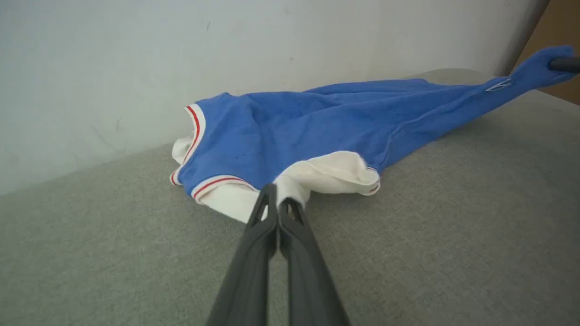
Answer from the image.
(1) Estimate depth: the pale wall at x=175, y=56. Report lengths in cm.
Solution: 39.2 centimeters.
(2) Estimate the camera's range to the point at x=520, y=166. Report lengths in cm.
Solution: Approximately 25.1 centimeters.
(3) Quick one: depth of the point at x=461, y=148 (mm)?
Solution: The point at x=461, y=148 sits about 272 millimeters away.
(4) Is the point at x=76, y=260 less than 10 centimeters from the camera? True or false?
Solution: false
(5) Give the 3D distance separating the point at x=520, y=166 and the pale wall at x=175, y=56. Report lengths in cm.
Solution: The distance is about 51.4 centimeters.
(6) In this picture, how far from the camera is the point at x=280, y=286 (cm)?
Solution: About 16.0 centimeters from the camera.
